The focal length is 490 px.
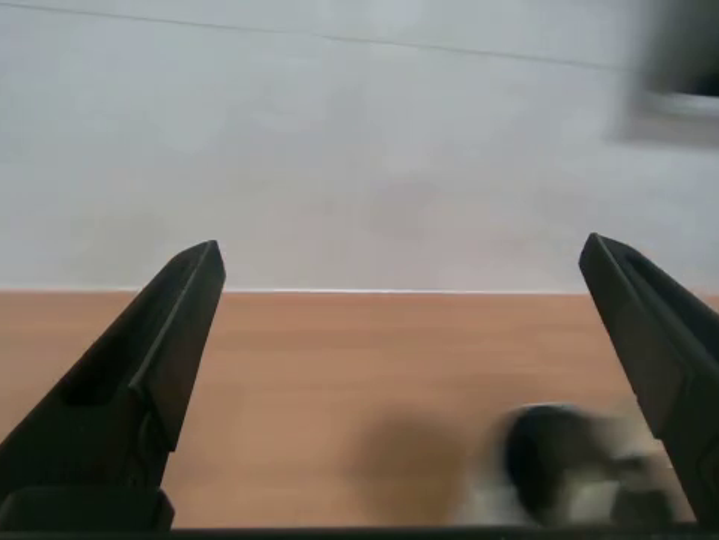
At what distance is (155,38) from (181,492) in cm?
51.9

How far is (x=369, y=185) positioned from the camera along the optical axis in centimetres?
74.1

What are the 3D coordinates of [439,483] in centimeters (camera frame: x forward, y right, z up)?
(54.6, 9.1, -24.2)

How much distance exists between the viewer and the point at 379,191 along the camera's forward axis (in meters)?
0.748

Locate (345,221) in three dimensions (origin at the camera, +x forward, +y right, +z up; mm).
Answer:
(771, -23, 77)

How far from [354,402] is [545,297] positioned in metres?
0.476

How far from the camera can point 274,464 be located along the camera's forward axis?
1.765 feet

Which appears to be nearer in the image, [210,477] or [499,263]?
[210,477]

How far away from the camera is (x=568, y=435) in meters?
0.386

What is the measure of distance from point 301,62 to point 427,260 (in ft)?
1.238

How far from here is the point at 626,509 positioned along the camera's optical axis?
33.6 centimetres

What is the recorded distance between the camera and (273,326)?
0.729 metres

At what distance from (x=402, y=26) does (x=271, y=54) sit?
0.558 feet

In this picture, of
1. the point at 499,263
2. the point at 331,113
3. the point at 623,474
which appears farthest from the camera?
the point at 499,263

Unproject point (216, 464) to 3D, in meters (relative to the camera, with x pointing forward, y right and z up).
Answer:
(0.528, -0.156, -0.211)

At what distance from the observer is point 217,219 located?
737 millimetres

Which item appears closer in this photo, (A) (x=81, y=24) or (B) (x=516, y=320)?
(A) (x=81, y=24)

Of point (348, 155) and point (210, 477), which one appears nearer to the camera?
point (210, 477)

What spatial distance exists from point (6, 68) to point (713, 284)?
4.122ft

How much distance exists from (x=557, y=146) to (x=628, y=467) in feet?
1.722

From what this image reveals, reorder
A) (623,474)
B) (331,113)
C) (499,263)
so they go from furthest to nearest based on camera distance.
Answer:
(499,263)
(331,113)
(623,474)

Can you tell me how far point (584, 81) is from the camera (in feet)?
2.298

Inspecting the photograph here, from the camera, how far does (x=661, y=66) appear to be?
27.76 inches
